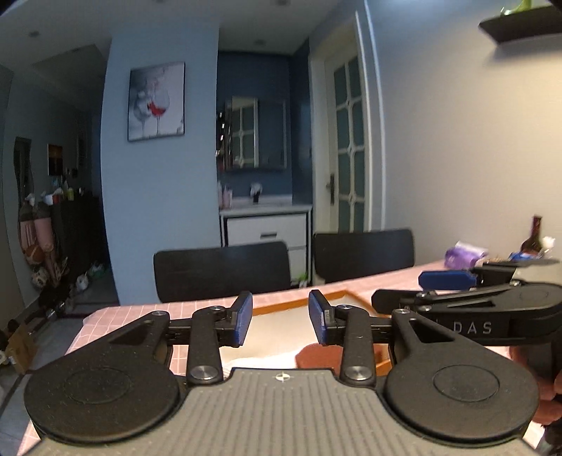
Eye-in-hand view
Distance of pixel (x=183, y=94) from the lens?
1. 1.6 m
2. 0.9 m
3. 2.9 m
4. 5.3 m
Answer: 1
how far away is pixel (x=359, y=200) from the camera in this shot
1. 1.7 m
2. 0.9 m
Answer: 1
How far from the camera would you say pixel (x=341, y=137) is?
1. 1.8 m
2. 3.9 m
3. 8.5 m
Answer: 1
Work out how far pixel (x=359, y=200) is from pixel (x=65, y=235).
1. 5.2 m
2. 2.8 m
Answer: 2
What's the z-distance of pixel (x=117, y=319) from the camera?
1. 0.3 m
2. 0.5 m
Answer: 2
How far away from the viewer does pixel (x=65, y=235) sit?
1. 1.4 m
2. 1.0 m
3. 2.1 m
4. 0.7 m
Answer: 3
